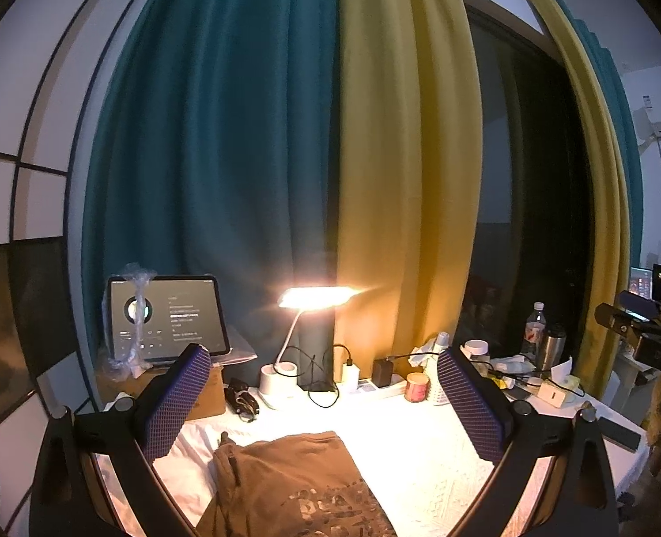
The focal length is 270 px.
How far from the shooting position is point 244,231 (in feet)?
1.76

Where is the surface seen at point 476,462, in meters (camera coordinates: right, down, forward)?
(0.282, 0.367, 0.363)

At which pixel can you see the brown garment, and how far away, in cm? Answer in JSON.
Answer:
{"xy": [291, 491], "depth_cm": 29.5}

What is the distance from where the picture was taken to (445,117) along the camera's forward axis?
52.6cm

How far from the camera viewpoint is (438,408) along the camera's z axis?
0.56m

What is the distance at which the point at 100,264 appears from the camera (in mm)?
442

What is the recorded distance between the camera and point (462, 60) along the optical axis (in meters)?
0.46

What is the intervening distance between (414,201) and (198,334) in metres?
0.56

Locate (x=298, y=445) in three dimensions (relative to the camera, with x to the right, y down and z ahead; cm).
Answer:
(-5.6, 31.5, 40.6)

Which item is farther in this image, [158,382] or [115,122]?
[115,122]

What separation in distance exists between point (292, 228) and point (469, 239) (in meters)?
0.40

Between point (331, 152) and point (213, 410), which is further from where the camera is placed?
point (331, 152)

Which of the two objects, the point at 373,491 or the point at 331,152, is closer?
the point at 373,491

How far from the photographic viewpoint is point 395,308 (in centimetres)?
62.0

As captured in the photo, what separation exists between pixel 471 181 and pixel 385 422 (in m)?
0.58

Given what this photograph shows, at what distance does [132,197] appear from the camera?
495mm

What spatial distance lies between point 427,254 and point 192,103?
2.132 ft

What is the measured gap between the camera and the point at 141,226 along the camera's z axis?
0.51 m
